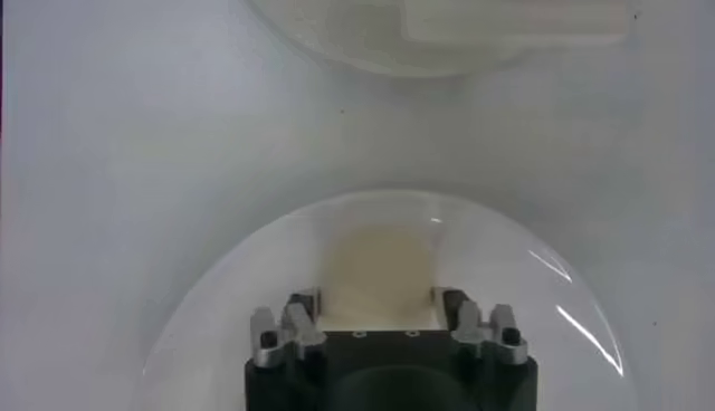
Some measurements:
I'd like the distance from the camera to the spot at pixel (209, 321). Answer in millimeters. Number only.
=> 224
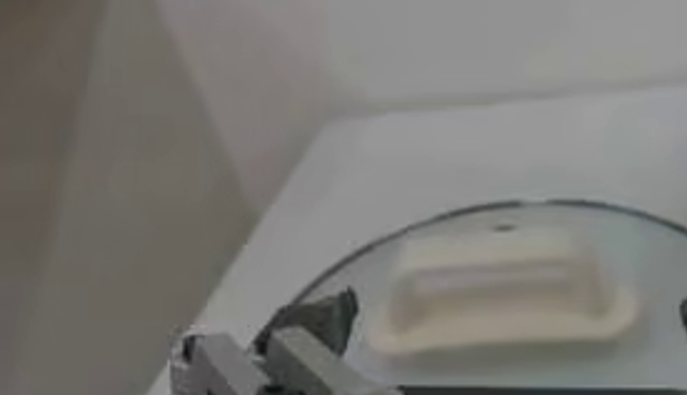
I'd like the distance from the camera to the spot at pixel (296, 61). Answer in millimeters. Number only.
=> 755
